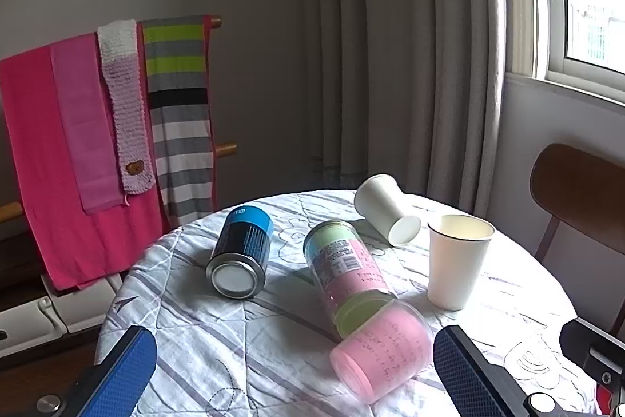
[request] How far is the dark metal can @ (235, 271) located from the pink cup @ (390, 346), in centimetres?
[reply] 18.4 cm
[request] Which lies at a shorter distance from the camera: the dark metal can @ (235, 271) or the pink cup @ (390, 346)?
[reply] the pink cup
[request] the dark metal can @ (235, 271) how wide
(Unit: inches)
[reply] 2.3 in
